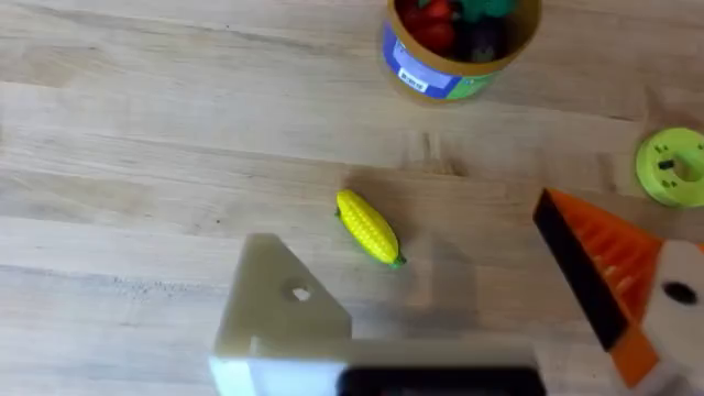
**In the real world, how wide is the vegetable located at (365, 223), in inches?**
Roughly 1.2 inches.

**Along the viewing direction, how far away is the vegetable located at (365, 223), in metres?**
Roughly 0.376 metres.

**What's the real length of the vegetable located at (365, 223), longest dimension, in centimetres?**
Roughly 9.4 centimetres.

